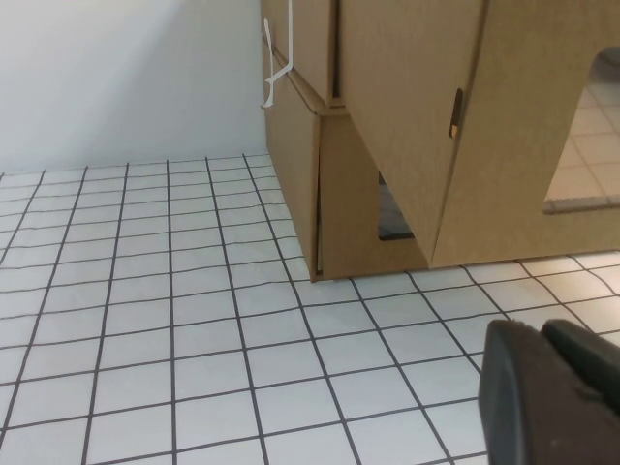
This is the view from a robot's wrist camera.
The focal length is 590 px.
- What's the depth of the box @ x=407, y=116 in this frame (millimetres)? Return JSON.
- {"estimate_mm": 277}
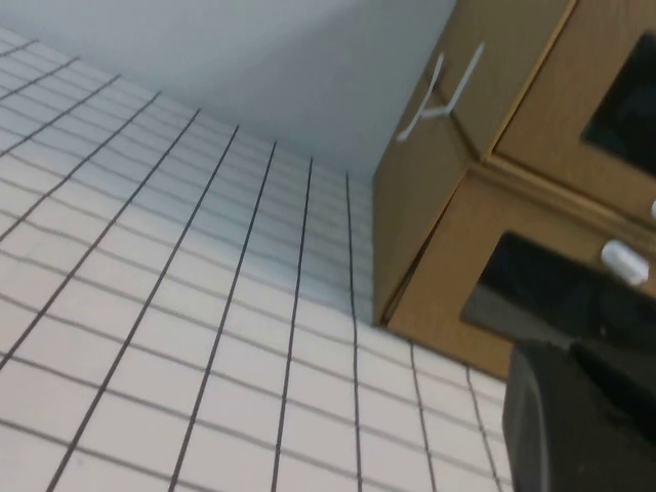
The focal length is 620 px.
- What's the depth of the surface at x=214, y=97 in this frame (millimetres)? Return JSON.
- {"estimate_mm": 665}
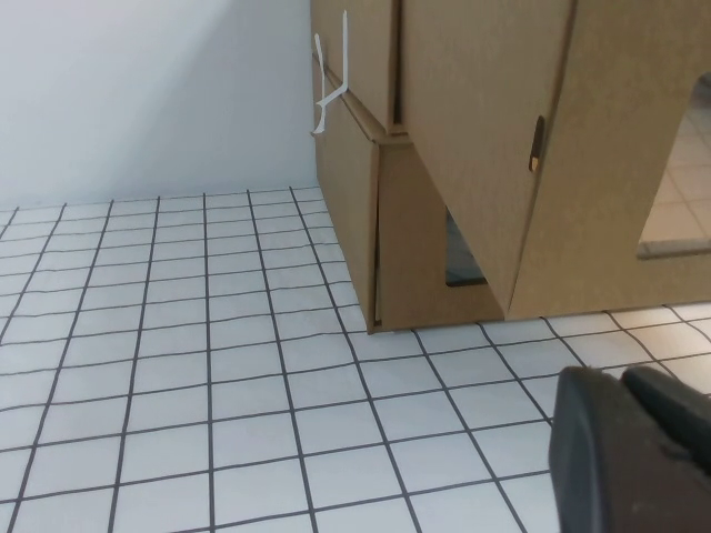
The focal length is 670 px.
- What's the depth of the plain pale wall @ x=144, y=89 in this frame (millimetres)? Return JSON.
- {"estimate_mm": 620}
